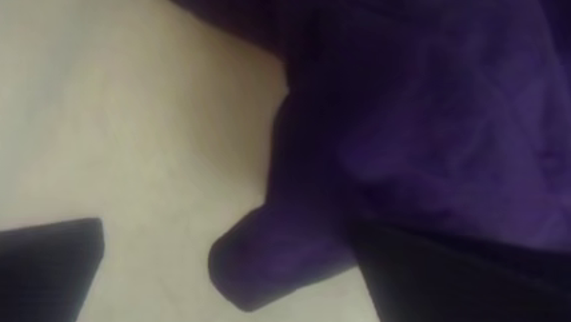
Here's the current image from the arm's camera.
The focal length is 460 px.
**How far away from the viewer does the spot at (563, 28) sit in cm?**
About 12.7cm.

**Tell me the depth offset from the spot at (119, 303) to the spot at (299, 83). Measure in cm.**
About -5.0cm.

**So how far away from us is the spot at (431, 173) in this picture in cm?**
About 12.6cm.

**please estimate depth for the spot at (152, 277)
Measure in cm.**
About 18.2cm.

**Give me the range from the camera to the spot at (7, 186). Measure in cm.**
About 21.1cm.

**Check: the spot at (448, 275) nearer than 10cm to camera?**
Yes.

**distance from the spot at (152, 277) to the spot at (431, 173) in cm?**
About 12.0cm.

